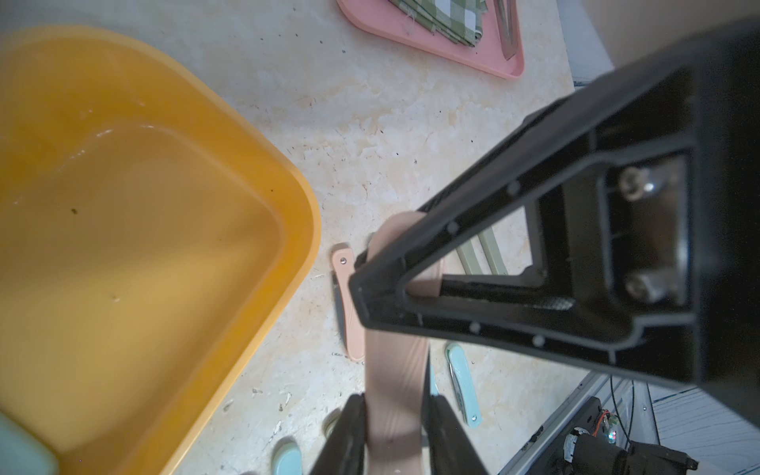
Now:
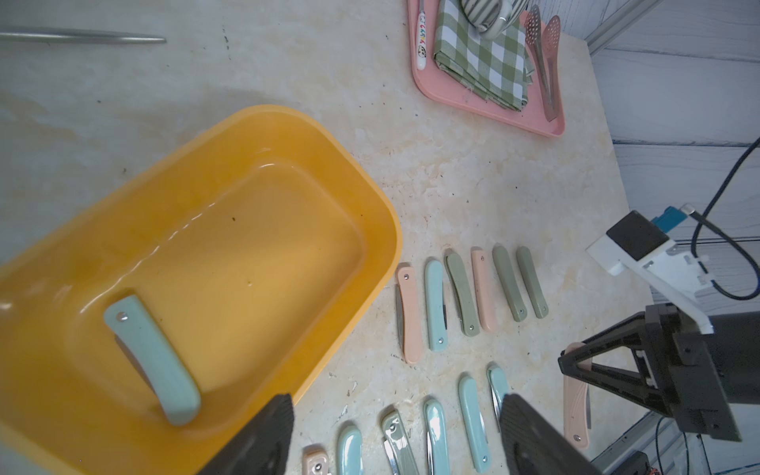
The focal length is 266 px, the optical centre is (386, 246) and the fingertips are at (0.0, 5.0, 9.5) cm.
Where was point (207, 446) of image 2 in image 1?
out of view
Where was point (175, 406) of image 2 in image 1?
out of view
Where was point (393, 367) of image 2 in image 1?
[335, 367]
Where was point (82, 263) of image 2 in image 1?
out of view
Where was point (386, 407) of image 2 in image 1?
[331, 412]
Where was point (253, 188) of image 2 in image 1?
[103, 165]
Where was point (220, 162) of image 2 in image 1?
[21, 129]
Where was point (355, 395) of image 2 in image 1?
[290, 408]
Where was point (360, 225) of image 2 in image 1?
[274, 204]
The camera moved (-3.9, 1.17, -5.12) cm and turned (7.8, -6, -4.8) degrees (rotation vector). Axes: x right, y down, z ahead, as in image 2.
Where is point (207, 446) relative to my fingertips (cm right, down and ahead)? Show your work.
Same point in image 1: out of view, so can't triangulate
Depth ≈ 19.5 cm
Right of the camera ≈ -13.2 cm
Down from the camera ≈ 13.7 cm
Offset = (right, down, depth) − fingertips = (-13.2, 13.7, 19.5) − (0.0, 5.0, 9.5) = (-13.2, 8.7, 10.0) cm
Between the fingers? no
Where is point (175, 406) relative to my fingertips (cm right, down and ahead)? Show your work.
Same point in image 1: out of view, so can't triangulate
Depth ≈ 19.4 cm
Right of the camera ≈ -15.5 cm
Down from the camera ≈ 10.9 cm
Offset = (right, down, depth) − fingertips = (-15.5, 10.9, 19.4) − (0.0, 5.0, 9.5) = (-15.5, 5.9, 9.9) cm
Between the fingers? no
